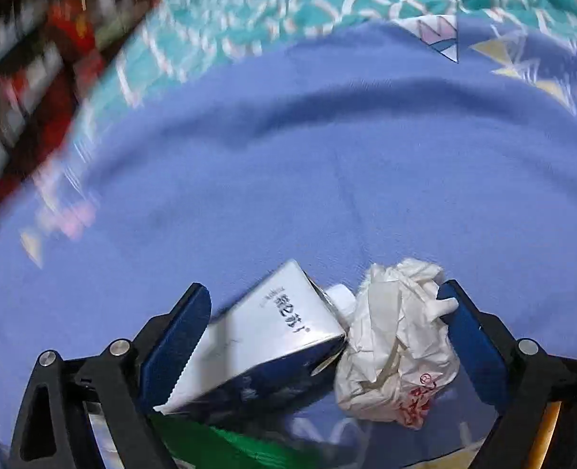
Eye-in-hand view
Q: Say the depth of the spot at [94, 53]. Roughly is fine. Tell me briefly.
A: Roughly 1.20m from the viewpoint.
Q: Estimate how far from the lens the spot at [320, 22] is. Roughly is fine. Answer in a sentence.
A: It's 0.34m away.
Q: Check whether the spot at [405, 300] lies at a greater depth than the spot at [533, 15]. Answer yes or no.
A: No
